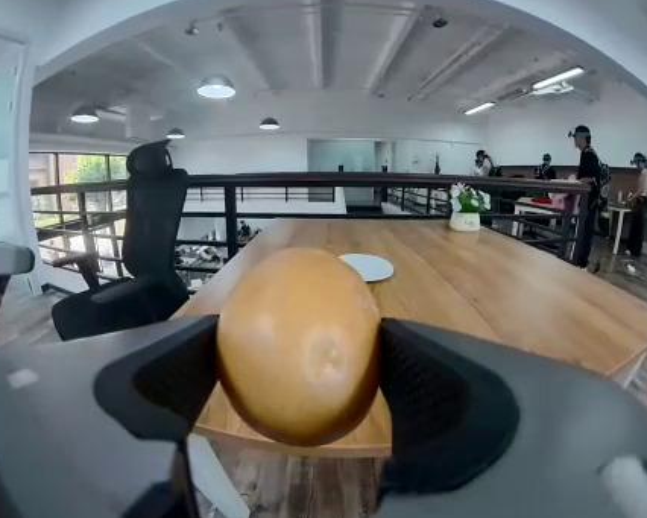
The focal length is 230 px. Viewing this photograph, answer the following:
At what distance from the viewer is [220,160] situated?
5.790 metres

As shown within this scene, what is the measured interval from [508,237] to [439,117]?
6.214m

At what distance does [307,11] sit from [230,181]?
11.947 ft

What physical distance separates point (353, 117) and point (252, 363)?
21.599 feet

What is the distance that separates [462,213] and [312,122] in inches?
230.23

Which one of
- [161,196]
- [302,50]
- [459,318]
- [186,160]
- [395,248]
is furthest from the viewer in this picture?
[186,160]

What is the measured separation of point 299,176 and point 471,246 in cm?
85.3

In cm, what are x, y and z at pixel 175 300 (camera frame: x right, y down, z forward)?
(-60.1, 19.3, 84.4)

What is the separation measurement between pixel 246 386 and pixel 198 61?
18.331ft

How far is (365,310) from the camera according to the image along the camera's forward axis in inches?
3.59

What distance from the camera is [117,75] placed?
266.9 centimetres

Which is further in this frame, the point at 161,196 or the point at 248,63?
the point at 248,63

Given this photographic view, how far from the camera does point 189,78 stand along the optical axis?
11.866ft

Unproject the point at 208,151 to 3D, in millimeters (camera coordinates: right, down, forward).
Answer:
(-3377, -3091, 5677)

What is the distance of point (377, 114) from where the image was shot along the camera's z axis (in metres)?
5.311

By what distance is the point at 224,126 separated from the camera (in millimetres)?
5422

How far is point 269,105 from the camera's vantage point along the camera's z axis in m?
5.287

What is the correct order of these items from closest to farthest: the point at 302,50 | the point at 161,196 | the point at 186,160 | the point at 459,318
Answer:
1. the point at 459,318
2. the point at 161,196
3. the point at 302,50
4. the point at 186,160

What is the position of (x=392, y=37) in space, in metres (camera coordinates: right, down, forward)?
(1.399, -3.866, 2.871)

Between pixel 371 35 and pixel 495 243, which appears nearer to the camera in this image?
pixel 495 243

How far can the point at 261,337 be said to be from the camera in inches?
2.97

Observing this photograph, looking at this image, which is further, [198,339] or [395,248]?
[395,248]

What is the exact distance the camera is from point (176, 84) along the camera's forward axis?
3754 mm
